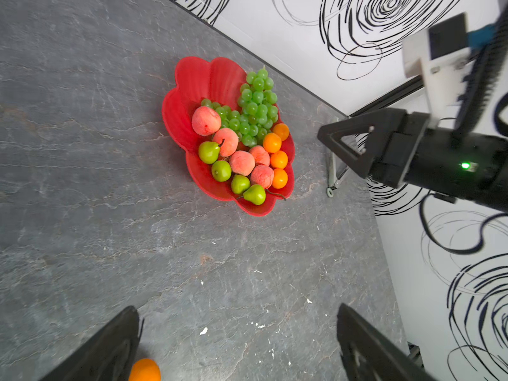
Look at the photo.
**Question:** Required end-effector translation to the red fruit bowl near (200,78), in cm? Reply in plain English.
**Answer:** The fingertips will meet the red fruit bowl near (200,78) after a gripper-frame move of 6.0 cm left, 8.6 cm up and 31.3 cm forward.

